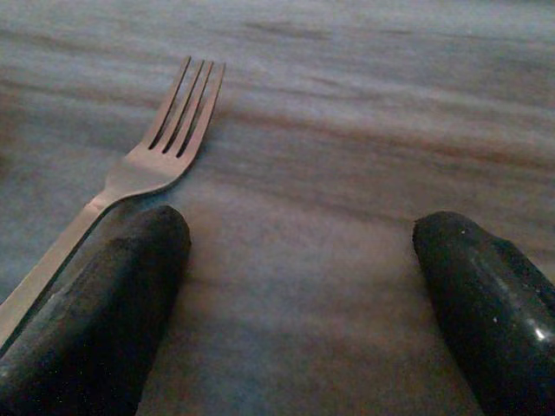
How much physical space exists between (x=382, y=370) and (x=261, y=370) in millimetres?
28

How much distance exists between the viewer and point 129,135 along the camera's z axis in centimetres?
12.7

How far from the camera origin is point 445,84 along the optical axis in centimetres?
14.3

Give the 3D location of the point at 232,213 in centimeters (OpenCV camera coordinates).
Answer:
(-1.4, 0.3, 10.6)

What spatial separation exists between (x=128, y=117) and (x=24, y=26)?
10.5 centimetres

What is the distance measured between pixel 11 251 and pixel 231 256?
6.3 centimetres

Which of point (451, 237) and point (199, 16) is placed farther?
point (199, 16)

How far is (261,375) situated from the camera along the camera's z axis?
0.080m

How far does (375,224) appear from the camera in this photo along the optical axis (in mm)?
103

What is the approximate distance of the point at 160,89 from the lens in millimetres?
143

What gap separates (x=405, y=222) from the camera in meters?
0.104

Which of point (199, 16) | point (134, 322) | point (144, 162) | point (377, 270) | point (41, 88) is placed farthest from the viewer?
point (199, 16)

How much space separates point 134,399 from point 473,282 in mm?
71

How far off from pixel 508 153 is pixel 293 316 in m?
0.094

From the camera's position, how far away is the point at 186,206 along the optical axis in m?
0.109

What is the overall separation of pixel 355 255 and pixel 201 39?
13.1 cm

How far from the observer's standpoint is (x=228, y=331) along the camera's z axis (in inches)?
3.37

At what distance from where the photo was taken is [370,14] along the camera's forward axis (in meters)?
0.179

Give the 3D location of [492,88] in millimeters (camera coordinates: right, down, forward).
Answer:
(87, -47, 140)

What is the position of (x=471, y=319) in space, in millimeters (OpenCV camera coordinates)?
(38, 23, 69)

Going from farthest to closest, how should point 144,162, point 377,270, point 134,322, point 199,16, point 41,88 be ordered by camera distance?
point 199,16 → point 41,88 → point 144,162 → point 377,270 → point 134,322

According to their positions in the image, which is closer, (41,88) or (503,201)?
(503,201)

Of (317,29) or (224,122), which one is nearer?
(224,122)
